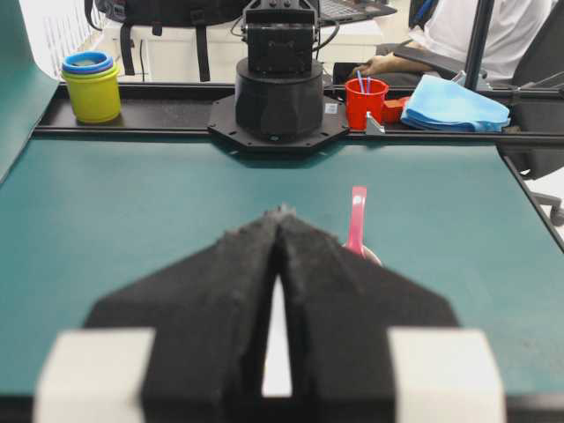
Relative to the camera, the spoon at (357, 219) sits at a depth of 50.0 centimeters.
In the depth comparison of the spot at pixel (263, 251) and the spot at pixel (337, 210), the closer one is the spot at pixel (263, 251).
From the viewpoint of this photo, the arm bases at (279, 88) are 75.3 centimeters away.
By my estimate, the spot at pixel (520, 72) is 148.0 centimeters from the camera.
The z-distance from the camera to the spot at pixel (220, 301) is 6.8 centimeters.
The spot at pixel (74, 96) has a depth from the camera of 83.3 centimeters.
